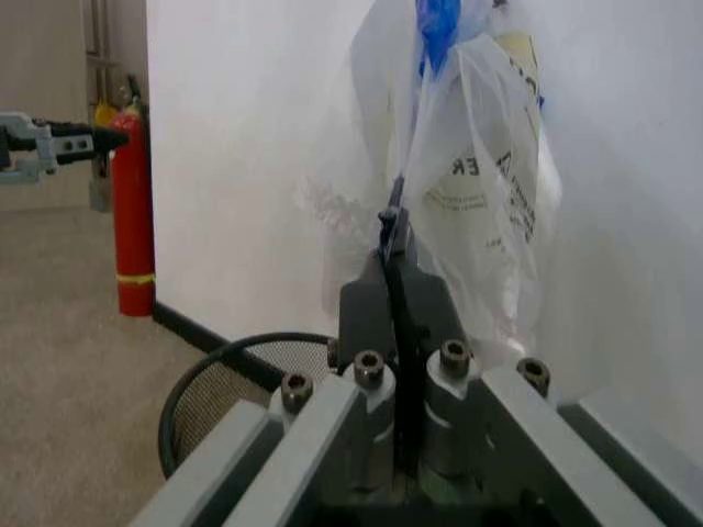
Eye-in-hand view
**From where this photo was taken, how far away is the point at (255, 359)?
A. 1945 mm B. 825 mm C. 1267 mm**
B. 825 mm

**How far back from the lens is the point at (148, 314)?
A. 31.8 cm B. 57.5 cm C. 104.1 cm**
C. 104.1 cm

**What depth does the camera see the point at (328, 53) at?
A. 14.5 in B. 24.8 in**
B. 24.8 in

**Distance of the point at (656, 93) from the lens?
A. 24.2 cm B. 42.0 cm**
B. 42.0 cm

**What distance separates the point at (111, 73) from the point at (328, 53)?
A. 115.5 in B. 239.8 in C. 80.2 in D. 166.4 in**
A. 115.5 in

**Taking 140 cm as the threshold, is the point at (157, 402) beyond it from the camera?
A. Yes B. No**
B. No

